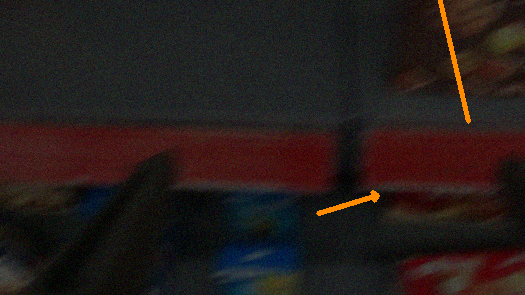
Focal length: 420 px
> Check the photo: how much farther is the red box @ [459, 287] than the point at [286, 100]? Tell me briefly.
Estimated 206 mm.
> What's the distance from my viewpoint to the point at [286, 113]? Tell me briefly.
Maybe 271 mm.
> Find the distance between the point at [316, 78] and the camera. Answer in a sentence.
The depth is 291 mm.
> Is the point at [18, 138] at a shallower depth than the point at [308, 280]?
yes
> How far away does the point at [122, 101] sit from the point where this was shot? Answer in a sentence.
The point at [122, 101] sits about 293 mm away.
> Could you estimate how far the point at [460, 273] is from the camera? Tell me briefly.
496 mm, roughly.
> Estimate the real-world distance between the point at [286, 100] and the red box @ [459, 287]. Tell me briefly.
roughly 371 mm
